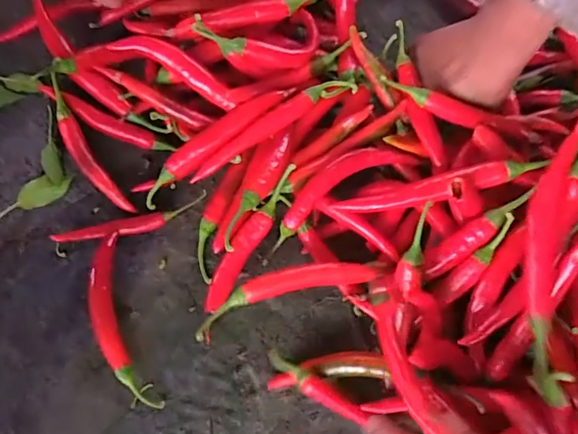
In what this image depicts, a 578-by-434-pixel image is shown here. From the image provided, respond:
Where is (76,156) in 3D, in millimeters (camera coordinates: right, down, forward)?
(-193, -55, 427)

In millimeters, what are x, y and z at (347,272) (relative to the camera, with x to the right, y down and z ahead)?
(50, 47, 420)

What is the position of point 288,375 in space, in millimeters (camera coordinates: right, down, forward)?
(-1, 136, 417)

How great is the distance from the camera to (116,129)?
0.44 meters

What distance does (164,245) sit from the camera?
44.0 cm

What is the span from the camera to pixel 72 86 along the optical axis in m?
0.44

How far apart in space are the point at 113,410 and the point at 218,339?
0.343ft

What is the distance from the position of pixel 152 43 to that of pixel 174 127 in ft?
0.24

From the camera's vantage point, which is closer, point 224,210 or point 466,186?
point 466,186

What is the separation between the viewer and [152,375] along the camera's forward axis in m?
0.41

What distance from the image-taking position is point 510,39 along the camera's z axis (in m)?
0.39

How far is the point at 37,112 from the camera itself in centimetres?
43.7

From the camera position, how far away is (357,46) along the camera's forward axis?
44.2 cm

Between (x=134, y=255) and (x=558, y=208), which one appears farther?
(x=134, y=255)

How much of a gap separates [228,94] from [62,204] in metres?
0.18

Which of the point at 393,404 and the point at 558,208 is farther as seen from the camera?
the point at 393,404

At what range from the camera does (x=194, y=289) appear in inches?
17.09

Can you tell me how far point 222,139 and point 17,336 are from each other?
0.24 metres

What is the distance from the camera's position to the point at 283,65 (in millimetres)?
426

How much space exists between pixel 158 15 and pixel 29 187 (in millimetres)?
197

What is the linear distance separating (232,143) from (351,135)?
10.7cm
